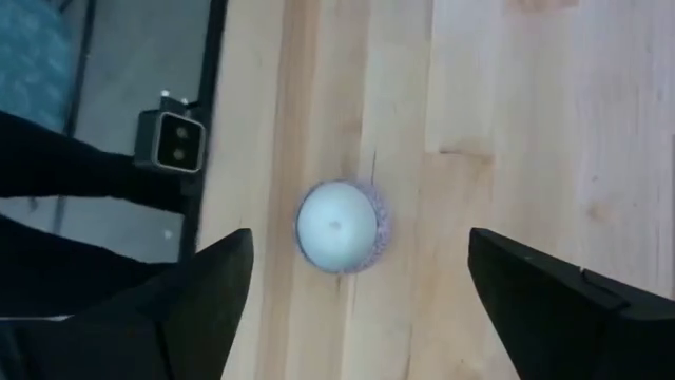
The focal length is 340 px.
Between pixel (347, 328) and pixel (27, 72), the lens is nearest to pixel (347, 328).
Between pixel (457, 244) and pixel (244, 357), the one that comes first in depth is pixel (457, 244).
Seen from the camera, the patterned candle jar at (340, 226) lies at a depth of 21.5 centimeters.
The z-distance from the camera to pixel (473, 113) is 22.3 centimeters.
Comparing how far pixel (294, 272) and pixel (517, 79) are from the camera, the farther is pixel (294, 272).
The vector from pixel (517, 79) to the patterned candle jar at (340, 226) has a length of 14.5 centimeters.
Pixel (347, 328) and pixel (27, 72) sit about 185.0 centimeters from each other.
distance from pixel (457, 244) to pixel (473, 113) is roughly 8.6 centimeters
